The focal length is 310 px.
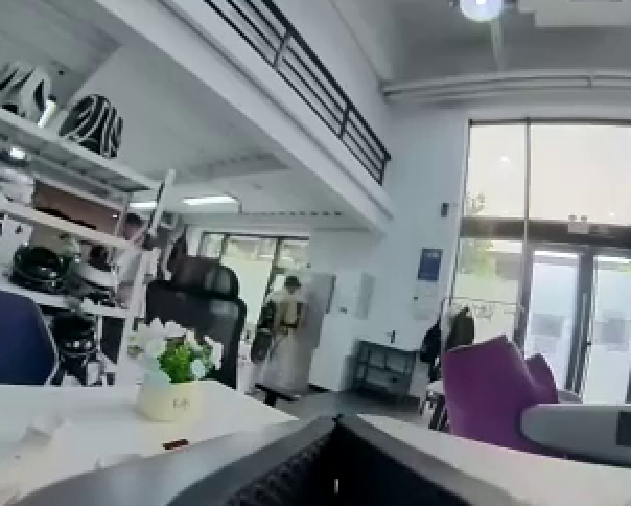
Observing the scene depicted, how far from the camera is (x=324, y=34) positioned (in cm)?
345.8

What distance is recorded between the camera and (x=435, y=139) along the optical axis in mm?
4493

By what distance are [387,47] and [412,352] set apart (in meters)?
4.593

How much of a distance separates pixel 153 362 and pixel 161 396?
0.248 ft

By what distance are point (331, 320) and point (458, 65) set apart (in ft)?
14.608

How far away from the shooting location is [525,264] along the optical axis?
12.063ft

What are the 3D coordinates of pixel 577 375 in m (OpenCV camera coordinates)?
(3.218, 1.515, 3.037)

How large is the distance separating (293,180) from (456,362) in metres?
3.962

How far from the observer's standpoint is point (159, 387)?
546 millimetres

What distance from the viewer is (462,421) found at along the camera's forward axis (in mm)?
192

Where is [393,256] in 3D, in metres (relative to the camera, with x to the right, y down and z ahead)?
(1.098, 0.044, 4.354)

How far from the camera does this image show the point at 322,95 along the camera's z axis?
3.422m

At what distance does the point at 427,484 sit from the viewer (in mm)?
61

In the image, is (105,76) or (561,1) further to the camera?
(561,1)

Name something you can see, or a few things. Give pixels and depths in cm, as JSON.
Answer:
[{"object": "tabletop", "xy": [72, 440], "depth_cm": 37.7}]

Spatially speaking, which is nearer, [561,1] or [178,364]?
[178,364]

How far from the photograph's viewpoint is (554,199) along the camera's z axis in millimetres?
3645

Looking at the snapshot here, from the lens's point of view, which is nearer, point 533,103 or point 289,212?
point 533,103
